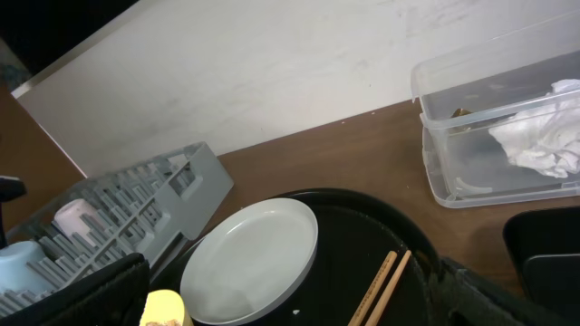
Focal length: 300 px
With columns numbered from the right edge, is the column shift that would bring the white tissue to the centre negative or positive?
Positive
When the white tissue is dragged toward the photo's centre, which side of it leads, left or right?
Left
